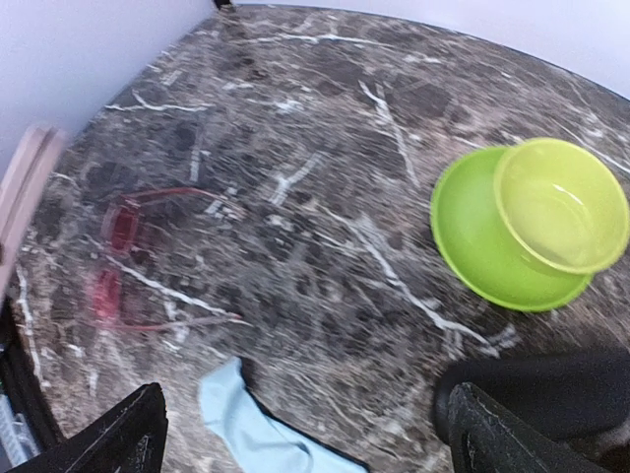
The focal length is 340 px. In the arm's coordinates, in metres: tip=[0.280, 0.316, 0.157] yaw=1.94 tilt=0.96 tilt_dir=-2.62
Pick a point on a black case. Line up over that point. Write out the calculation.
Black case: at (551, 384)
Where the gripper would land: (354, 406)
Offset right in the picture ≈ 0.133 m
Offset up in the picture ≈ -0.004 m
Picture right, in the arm's axes = (cos(yaw), sin(yaw)) = (cos(1.94), sin(1.94)) = (-0.361, 0.933)
Picture up, in the arm's axes = (-sin(yaw), cos(yaw)) = (-0.933, -0.361)
Move = offset right · picture right + offset up · picture up = 0.133 · (-0.361, 0.933) + (-0.004) · (-0.933, -0.361) = (-0.044, 0.126) m
Goal = tip + move = (0.280, 0.316) + (-0.044, 0.126) = (0.236, 0.442) m
Distance to move = √((-0.044)² + 0.126²) = 0.133 m
Lined up before moving (within 0.02 m)? 0.133 ≥ 0.02, so no
